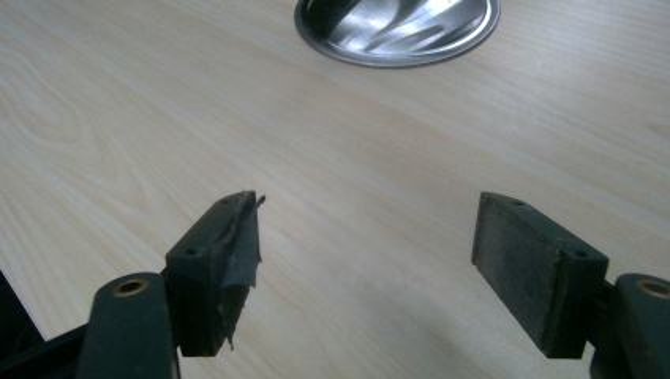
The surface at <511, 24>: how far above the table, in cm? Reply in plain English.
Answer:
Measured up from the table, the surface at <511, 24> is at 0.0 cm.
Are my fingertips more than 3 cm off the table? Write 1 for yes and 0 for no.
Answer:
1
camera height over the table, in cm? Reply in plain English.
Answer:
The lens's height over the table is 14.5 cm.
